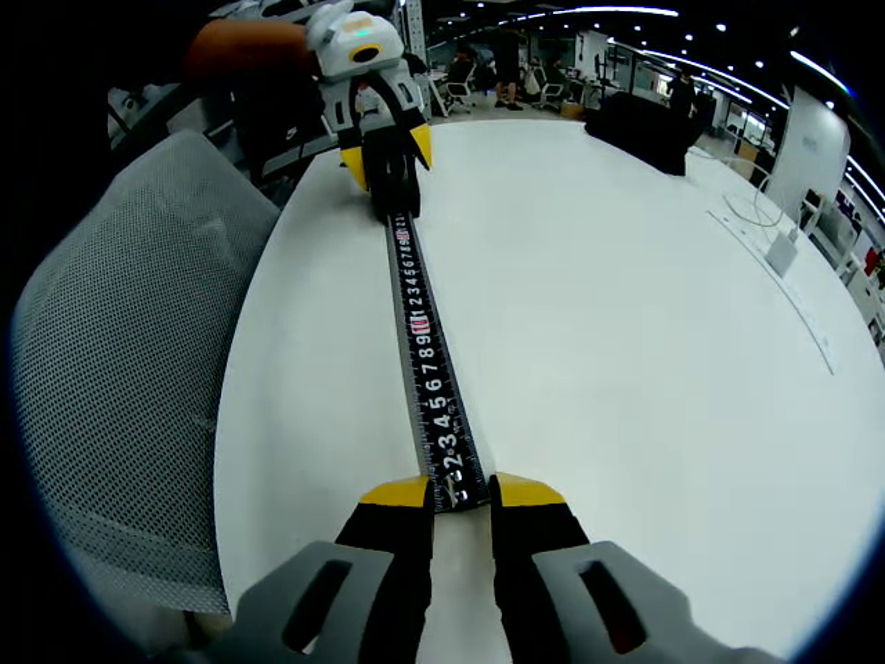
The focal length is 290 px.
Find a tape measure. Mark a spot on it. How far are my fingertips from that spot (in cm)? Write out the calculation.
Where the fingertips would meet: at (462, 473), depth ≈ 12.5 cm
Tape measure: at (444, 441), depth ≈ 12.6 cm
Forward = object depth - fingertip depth = 12.6 - 12.5 = 0.1 cm
Right of the fingertips ≈ -0.8 cm
Down from the fingertips ≈ -1.6 cm
Straight-line distance = sqrt(forward^2 + right^2 + down^2) = sqrt(0.1^2 + (-0.8)^2 + (-1.6)^2) = 1.8 cm
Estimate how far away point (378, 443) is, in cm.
14.0
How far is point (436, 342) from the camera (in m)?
0.16
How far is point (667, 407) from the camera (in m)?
0.14
